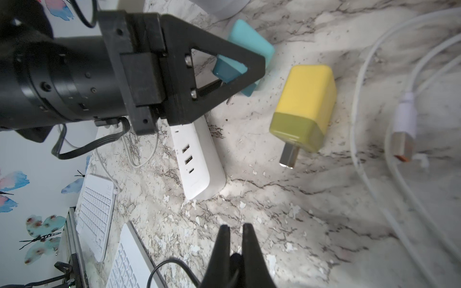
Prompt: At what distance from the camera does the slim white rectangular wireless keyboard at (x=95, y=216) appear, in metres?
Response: Close to 0.387 metres.

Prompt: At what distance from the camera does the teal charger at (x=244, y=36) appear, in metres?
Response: Close to 0.130 metres.

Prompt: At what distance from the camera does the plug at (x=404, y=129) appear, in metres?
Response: Close to 0.086 metres.

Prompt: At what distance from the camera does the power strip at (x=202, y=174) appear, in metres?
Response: Close to 0.159 metres.

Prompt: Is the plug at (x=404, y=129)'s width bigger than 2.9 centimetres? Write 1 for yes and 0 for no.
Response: 0

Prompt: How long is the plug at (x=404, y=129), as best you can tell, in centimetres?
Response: Around 3.8 centimetres long.

